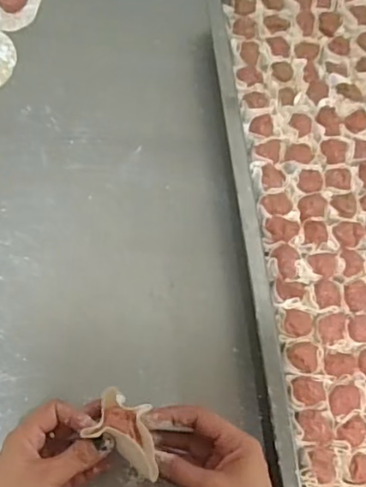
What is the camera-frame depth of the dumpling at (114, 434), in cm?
43.0
